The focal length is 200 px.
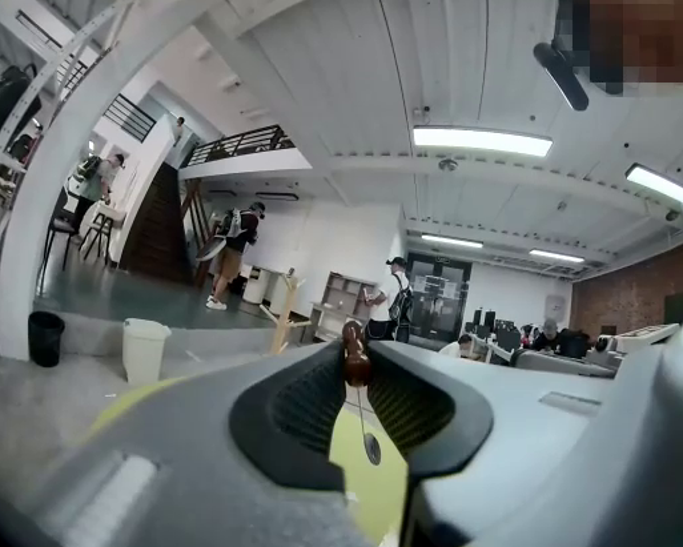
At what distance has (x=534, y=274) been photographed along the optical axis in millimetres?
4148

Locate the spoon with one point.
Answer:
[357,362]

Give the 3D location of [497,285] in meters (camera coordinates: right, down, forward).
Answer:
(4.102, 0.426, 4.512)

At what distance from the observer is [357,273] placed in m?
3.709

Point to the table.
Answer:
[380, 493]

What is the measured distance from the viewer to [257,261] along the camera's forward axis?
4724 millimetres

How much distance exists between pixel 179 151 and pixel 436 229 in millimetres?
7946

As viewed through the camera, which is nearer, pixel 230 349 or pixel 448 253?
pixel 230 349

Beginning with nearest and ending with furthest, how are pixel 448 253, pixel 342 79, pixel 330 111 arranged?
pixel 342 79
pixel 330 111
pixel 448 253

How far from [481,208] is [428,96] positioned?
2373mm

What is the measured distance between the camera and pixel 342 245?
3.946 meters

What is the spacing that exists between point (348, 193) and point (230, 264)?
2.505 m

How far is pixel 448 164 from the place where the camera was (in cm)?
175.5

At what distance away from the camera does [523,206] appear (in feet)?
8.030

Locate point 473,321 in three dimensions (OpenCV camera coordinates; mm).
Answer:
(3377, 1329, 4619)

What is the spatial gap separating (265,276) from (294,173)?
214.3cm

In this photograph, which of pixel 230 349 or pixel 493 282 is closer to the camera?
pixel 230 349

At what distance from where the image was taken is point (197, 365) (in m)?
1.612

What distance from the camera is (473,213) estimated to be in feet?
10.596
